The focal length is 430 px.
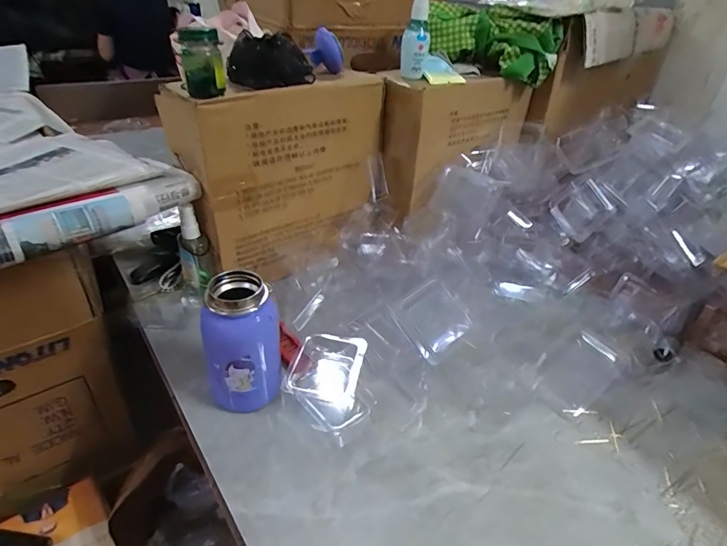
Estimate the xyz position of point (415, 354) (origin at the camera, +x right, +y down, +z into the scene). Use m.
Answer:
(0.065, 0.101, 0.538)

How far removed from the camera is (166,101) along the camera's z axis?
0.529m

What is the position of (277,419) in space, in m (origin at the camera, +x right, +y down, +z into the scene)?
(-0.092, 0.156, 0.463)

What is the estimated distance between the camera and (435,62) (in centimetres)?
65.4

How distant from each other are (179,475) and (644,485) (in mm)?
646

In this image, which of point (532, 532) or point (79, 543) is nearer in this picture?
point (532, 532)

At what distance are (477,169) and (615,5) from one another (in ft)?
1.130

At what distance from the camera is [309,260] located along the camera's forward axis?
0.683 metres

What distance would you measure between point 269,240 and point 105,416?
0.418 m

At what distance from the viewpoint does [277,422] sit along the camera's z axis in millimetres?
461

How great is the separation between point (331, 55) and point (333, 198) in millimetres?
210

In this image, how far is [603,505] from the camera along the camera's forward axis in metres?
0.408

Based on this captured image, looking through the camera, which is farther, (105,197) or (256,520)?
(105,197)

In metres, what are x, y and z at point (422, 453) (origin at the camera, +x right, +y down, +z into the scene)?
(0.060, 0.183, 0.441)

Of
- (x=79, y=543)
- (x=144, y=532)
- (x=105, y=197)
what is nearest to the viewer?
(x=105, y=197)

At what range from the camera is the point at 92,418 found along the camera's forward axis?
69.5 cm

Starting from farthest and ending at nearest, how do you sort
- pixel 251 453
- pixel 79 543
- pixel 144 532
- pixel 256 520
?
1. pixel 144 532
2. pixel 79 543
3. pixel 251 453
4. pixel 256 520

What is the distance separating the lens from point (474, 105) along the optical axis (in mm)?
684

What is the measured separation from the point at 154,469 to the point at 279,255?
0.385 m

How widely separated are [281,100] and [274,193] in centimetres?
12.2

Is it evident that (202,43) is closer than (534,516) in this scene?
No

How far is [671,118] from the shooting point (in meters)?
0.727

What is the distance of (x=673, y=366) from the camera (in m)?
0.563
